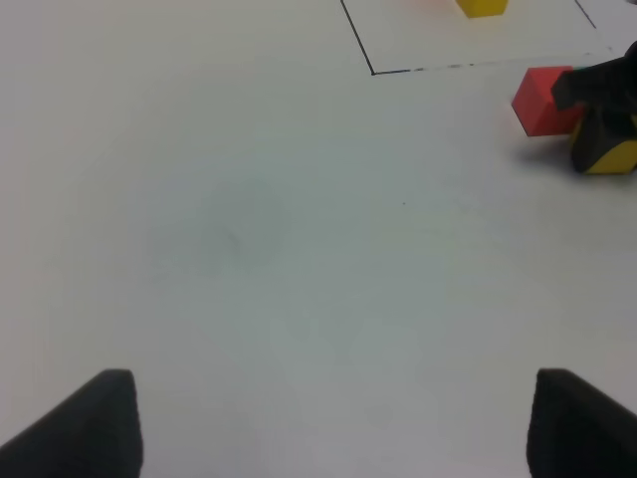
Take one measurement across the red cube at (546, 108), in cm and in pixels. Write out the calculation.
Real size: about 5.2 cm
Opposite edges: (544, 67), (548, 134)
Size in the image = sqrt((548 - 544)^2 + (134 - 67)^2) = 67 px
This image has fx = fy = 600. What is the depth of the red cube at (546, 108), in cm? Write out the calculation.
Depth = focal length * real size / size in the image = 600 * 5.2 / 67 = 46.6 cm
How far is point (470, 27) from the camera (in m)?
0.555
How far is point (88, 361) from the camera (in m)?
0.349
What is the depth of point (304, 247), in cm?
40.5
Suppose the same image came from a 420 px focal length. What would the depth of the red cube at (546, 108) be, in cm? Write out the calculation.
Depth = focal length * real size / size in the image = 420 * 5.2 / 67 = 32.6 cm
